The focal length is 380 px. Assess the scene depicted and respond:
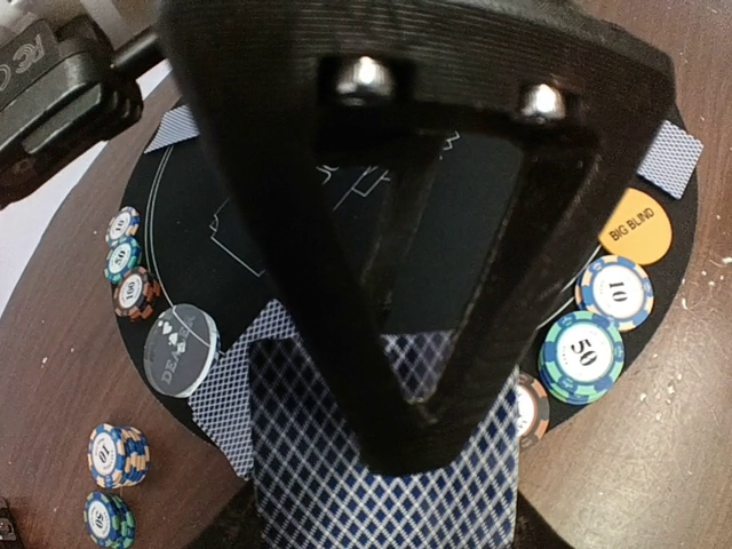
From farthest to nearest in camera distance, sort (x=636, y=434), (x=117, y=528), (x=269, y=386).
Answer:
1. (x=117, y=528)
2. (x=636, y=434)
3. (x=269, y=386)

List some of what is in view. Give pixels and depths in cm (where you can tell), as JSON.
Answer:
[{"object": "orange disc", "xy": [633, 225], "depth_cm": 17.7}, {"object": "clear dealer disc", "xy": [182, 349]}]

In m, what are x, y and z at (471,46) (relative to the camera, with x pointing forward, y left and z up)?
(0.032, -0.009, 0.023)

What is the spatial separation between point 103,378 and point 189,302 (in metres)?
0.104

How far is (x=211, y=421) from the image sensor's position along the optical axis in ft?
0.656

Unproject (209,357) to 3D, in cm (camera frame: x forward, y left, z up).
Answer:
(21.2, 9.9, -4.2)

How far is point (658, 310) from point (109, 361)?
1.195 feet

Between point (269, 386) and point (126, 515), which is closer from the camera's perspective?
point (269, 386)

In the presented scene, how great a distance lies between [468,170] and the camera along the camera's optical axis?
22.2 centimetres

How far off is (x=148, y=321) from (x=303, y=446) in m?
0.229

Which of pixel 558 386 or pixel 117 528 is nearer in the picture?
pixel 558 386

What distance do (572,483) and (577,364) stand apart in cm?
5.7

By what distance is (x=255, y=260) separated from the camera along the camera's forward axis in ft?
0.778

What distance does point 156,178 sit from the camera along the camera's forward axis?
310 mm

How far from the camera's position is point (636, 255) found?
0.171 m

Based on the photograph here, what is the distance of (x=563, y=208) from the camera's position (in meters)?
0.046

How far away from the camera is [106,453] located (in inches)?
7.42

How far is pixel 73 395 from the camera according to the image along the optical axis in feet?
0.804
